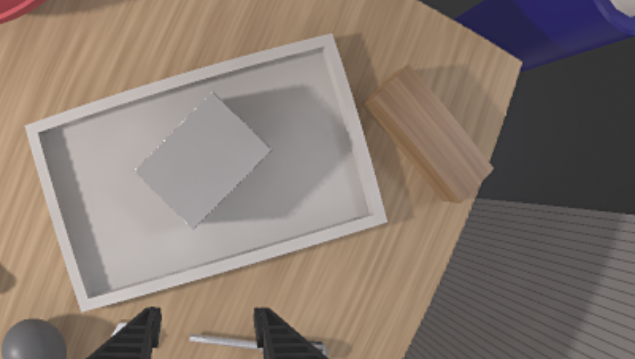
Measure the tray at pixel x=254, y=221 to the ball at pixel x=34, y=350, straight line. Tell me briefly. Just about 15.7 cm.
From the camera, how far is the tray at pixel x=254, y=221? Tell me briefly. Around 32.9 cm.
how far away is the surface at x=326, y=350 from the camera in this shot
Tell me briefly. 33.0 cm.
